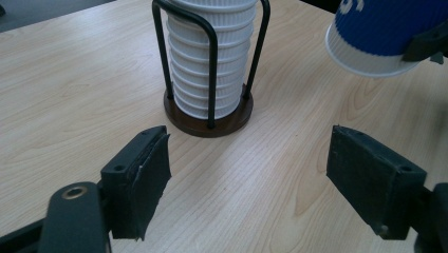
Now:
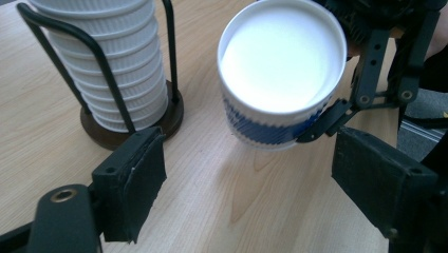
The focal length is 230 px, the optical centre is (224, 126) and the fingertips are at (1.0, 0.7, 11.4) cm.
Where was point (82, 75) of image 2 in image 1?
[185, 60]
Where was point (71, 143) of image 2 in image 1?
[154, 122]
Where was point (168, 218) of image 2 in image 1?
[232, 207]
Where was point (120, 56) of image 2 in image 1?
[224, 47]
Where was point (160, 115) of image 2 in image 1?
[233, 108]
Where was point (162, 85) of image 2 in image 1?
[241, 81]
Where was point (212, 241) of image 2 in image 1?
[277, 230]
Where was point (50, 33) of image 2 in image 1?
[169, 19]
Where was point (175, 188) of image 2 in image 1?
[239, 179]
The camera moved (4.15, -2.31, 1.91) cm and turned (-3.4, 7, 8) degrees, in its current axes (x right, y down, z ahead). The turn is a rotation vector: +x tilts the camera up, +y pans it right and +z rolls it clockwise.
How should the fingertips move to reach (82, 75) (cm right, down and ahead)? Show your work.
Same point in image 1: (185, 60)
Lens distortion: small
Corrected for the turn = (185, 60) rotated by (3.4, -7, -8) degrees = (144, 51)
Shift in x = 144 − 82 = 62 px
Pixels from centre = 144 − 224 = -80 px
Depth = (focal length × move right − pixels from centre × move ahead) ÷ shift = (230 × 4.15 − (-80) × 1.91) ÷ 62 = (954.5 − (-152.8)) ÷ 62 = 1107.3 ÷ 62 = 17.9 cm
Right of the camera = (x − centre x) × depth ÷ focal length = (82 − 224) × 17.9 ÷ 230 = -11.1 cm
Down from the camera = (y − centre y) × depth ÷ focal length = (75 − 126) × 17.9 ÷ 230 = -4.0 cm
Offset = (right, down, depth) − fingertips = (-11.1, -4.0, 17.9) − (1.0, 0.7, 11.4) = (-12.1, -4.7, 6.5) cm
Is that point where the fingertips would close? no
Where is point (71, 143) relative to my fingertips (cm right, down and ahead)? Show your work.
Same point in image 1: (154, 122)
Lens distortion: small
Corrected for the turn = (154, 122) rotated by (3.4, -7, -8) degrees = (121, 120)
Shift in x = 121 − 71 = 50 px
Pixels from centre = 121 − 224 = -103 px
Depth = (focal length × move right − pixels from centre × move ahead) ÷ shift = (230 × 4.15 − (-103) × 1.91) ÷ 50 = (954.5 − (-196.73)) ÷ 50 = 1151.23 ÷ 50 = 23.0 cm
Right of the camera ≈ -15.5 cm
Down from the camera ≈ 1.7 cm
Offset = (right, down, depth) − fingertips = (-15.5, 1.7, 23.0) − (1.0, 0.7, 11.4) = (-16.5, 1.0, 11.6) cm
Is that point where the fingertips would close? no
